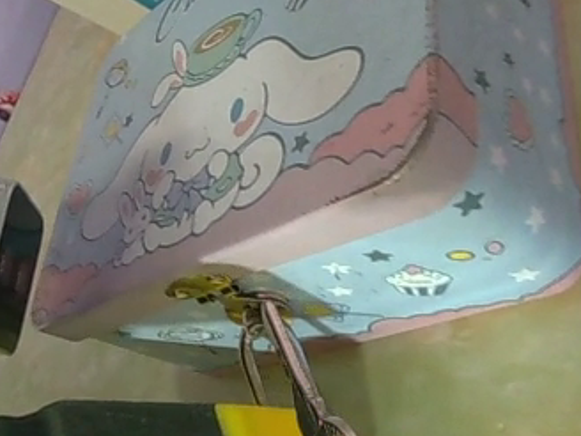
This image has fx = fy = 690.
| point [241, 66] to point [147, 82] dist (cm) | 5.9 |
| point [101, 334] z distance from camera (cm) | 23.2 |
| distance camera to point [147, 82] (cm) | 24.5 |
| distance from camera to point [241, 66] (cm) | 19.9 |
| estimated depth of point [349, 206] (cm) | 14.8 |
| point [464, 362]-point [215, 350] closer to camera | point [464, 362] |
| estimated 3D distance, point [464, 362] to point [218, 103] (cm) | 10.2 |
